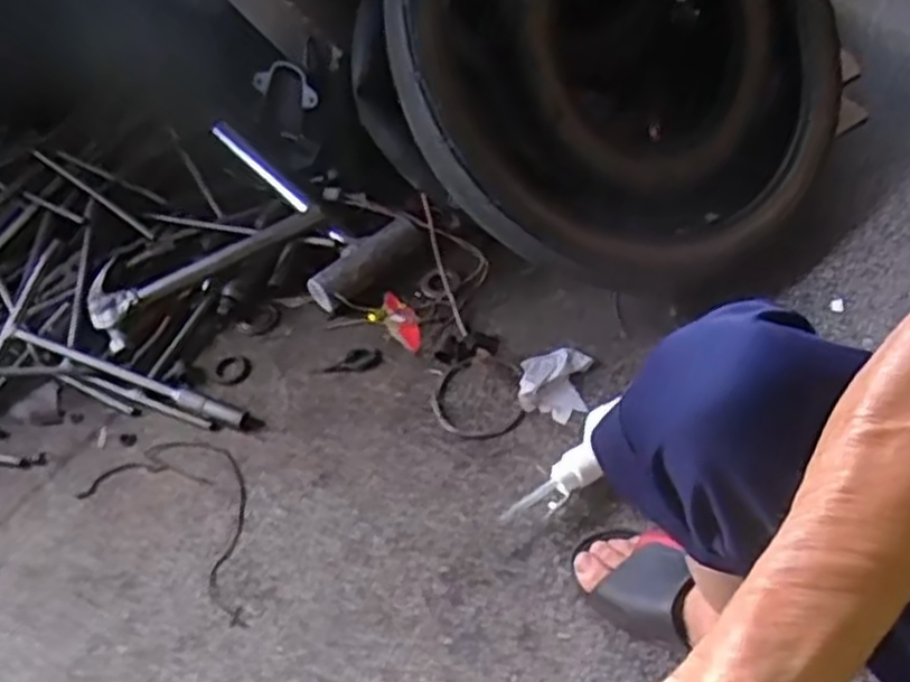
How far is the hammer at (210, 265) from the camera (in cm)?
103.6
